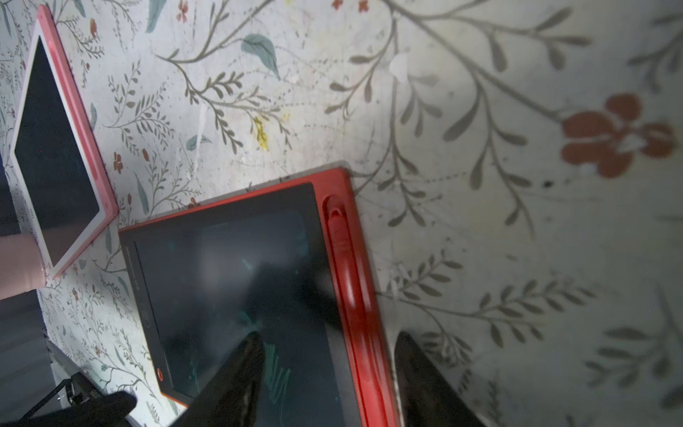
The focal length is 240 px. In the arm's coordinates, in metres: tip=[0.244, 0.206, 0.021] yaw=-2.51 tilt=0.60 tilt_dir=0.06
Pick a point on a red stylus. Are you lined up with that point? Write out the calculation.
Red stylus: at (342, 254)
Going straight down, the gripper lands at: (341, 334)
Gap right in the picture ≈ 0.000 m
Gap up in the picture ≈ 0.032 m
Picture right, in the arm's axes = (cos(yaw), sin(yaw)) = (cos(-2.51), sin(-2.51)) = (-0.807, -0.590)
Picture up, in the arm's axes = (-sin(yaw), cos(yaw)) = (0.590, -0.807)
Move = gap right × picture right + gap up × picture up = 0.000 × (-0.807, -0.590) + 0.032 × (0.590, -0.807) = (0.019, -0.026) m
New position = tip + move = (0.244, 0.206) + (0.019, -0.026) = (0.263, 0.180) m
Length of the move = √(0.019² + (-0.026)²) = 0.032 m
Lined up (within 0.02 m)? 0.032 ≥ 0.02, so no
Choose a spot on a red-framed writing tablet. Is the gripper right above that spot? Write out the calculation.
Red-framed writing tablet: at (236, 280)
Going straight down, the gripper lands at: (341, 334)
Gap right in the picture ≈ -0.065 m
Gap up in the picture ≈ 0.007 m
Picture right, in the arm's axes = (cos(yaw), sin(yaw)) = (cos(-2.51), sin(-2.51)) = (-0.807, -0.590)
Picture up, in the arm's axes = (-sin(yaw), cos(yaw)) = (0.590, -0.807)
Move = gap right × picture right + gap up × picture up = -0.065 × (-0.807, -0.590) + 0.007 × (0.590, -0.807) = (0.057, 0.033) m
New position = tip + move = (0.244, 0.206) + (0.057, 0.033) = (0.301, 0.239) m
Length of the move = √(0.057² + 0.033²) = 0.066 m
Lined up (within 0.02 m)? 0.066 ≥ 0.02, so no
